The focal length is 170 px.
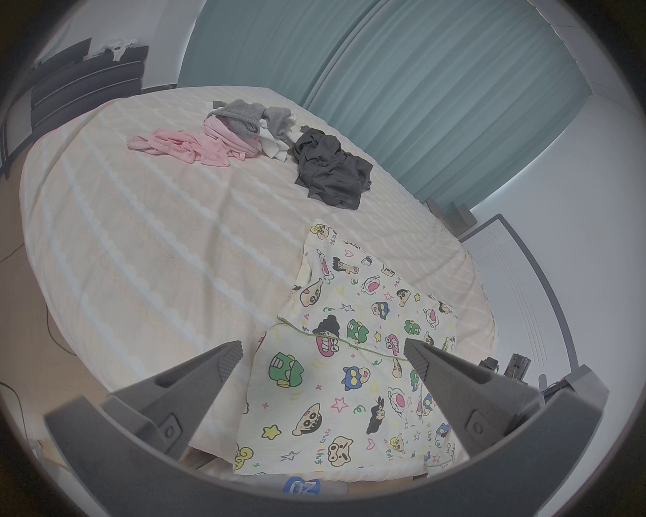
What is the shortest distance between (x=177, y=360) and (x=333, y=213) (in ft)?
1.444

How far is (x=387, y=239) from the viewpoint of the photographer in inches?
21.53

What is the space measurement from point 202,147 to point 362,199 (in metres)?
0.521

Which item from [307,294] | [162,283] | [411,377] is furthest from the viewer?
[411,377]

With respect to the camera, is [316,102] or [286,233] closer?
[286,233]

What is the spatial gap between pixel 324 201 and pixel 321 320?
0.324 meters

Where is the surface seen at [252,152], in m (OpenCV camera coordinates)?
(-0.181, -0.274, 0.390)

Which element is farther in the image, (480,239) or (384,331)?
(480,239)

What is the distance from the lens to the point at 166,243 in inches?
7.92

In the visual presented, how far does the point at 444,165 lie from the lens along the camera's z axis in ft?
3.888

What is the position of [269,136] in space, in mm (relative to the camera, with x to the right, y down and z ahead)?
(-140, -319, 386)

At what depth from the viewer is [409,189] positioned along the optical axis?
1439mm

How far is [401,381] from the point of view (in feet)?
0.942

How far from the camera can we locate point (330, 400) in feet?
0.681

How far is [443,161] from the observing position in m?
1.161

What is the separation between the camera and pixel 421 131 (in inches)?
41.79

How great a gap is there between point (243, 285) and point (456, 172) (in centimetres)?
180.6

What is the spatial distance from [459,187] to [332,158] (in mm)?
1553

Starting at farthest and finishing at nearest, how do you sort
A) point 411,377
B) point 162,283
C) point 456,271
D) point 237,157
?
point 456,271
point 237,157
point 411,377
point 162,283

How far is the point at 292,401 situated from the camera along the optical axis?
0.600ft

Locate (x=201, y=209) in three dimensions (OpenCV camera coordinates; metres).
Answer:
(-0.210, -0.085, 0.258)

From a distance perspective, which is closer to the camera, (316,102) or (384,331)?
(384,331)

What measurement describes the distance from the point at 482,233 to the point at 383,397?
1.492 meters
